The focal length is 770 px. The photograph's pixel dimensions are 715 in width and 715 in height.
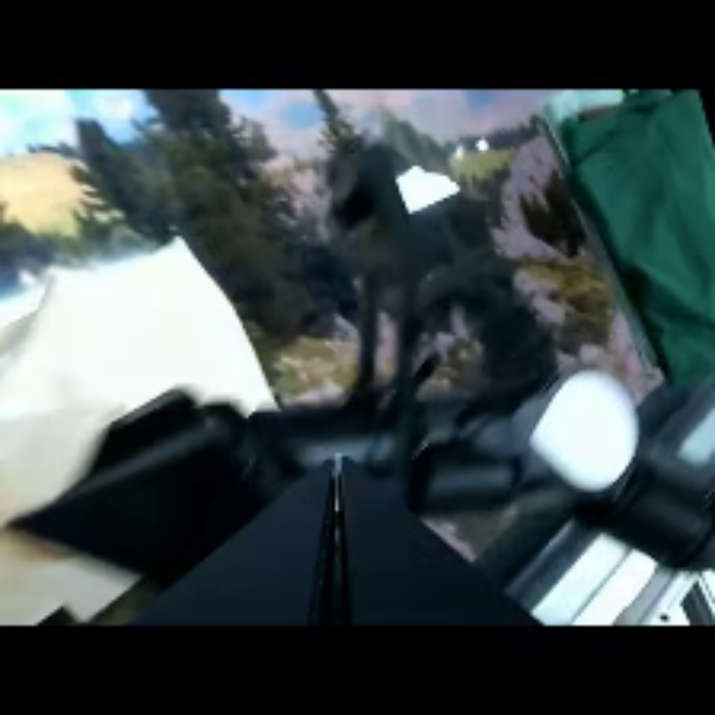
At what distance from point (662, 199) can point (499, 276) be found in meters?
0.23

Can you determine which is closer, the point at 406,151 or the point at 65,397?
the point at 65,397

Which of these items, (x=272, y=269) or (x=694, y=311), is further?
(x=694, y=311)

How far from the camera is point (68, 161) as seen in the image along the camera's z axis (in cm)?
54.4

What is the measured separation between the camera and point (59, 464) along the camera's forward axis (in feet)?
1.60

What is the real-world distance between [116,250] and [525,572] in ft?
1.60

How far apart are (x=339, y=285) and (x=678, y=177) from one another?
44.6 centimetres

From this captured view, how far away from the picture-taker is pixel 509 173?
833 millimetres

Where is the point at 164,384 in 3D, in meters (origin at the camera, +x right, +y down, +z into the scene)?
(-0.120, 0.011, 0.545)

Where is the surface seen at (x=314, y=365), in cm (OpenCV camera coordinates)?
(-1.6, -0.3, 63.3)

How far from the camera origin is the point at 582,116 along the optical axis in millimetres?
892

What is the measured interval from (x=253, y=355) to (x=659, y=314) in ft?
1.73

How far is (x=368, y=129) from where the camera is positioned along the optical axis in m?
0.73

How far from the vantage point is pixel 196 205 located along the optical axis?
1.967 ft

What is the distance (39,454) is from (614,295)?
2.216ft

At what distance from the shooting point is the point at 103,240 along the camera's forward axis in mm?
549

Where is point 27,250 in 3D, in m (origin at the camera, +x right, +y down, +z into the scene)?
(-0.207, -0.080, 0.517)

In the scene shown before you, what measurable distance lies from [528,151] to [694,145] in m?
0.17

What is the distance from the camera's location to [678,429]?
94.6 centimetres

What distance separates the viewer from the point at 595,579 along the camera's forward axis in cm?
78.8
